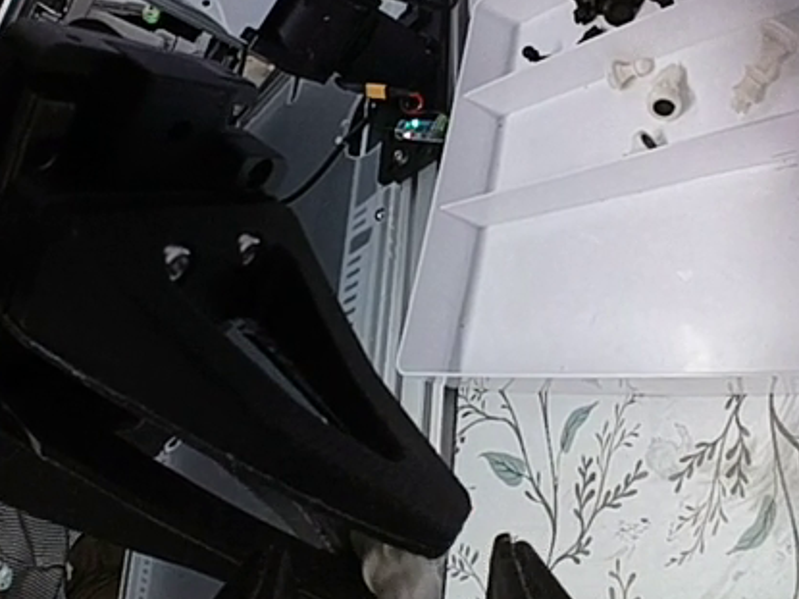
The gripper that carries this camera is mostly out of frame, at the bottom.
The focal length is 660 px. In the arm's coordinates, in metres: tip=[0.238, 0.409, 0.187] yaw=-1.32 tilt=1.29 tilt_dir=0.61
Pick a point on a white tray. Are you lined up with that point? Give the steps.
White tray: at (724, 251)
Going straight down, the gripper lands at: (404, 574)
Error right in the picture ~ 0.016 m
Error up in the picture ~ 0.134 m
Picture right, in the arm's axes = (cos(yaw), sin(yaw)) = (cos(-1.32), sin(-1.32)) = (0.248, -0.969)
Picture up, in the arm's axes = (-sin(yaw), cos(yaw)) = (0.969, 0.248)
Move = error right * picture right + error up * picture up = 0.016 * (0.248, -0.969) + 0.134 * (0.969, 0.248) = (0.134, 0.018) m
Target = tip + move = (0.238, 0.409) + (0.134, 0.018) = (0.372, 0.427) m
Length of the move = sqrt(0.134**2 + 0.018**2) = 0.135 m
Lined up (within 0.02 m)? 0.135 >= 0.02, so no
